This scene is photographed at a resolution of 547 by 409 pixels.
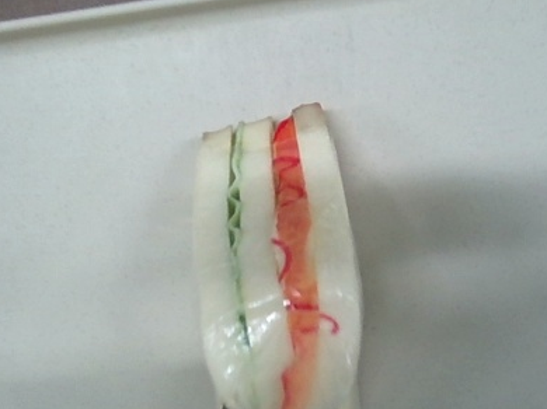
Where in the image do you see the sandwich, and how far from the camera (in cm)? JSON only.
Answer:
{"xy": [278, 269], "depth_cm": 16.5}

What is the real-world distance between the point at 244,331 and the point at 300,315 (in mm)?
17

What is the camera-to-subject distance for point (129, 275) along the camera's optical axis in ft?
0.755

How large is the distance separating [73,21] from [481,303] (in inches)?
7.62

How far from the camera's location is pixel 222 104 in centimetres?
21.5

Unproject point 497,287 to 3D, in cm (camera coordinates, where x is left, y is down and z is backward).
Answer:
(-9.4, 3.5, -21.9)

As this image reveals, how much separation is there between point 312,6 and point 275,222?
0.085 metres

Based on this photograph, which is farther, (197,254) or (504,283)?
(504,283)

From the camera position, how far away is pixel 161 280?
22.9cm

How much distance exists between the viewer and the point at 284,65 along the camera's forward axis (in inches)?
8.32

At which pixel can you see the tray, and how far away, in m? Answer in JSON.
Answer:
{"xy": [544, 174], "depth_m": 0.210}

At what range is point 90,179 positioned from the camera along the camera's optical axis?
0.735 ft

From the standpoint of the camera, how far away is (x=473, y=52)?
20.5 centimetres

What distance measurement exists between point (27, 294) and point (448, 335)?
0.179 m

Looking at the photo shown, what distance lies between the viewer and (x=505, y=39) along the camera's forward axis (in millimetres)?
203

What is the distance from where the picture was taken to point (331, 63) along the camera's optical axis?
210 mm

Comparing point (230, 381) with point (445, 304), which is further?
point (445, 304)

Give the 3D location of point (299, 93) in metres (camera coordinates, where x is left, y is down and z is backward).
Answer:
(-0.010, -0.042, -0.212)

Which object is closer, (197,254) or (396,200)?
(197,254)
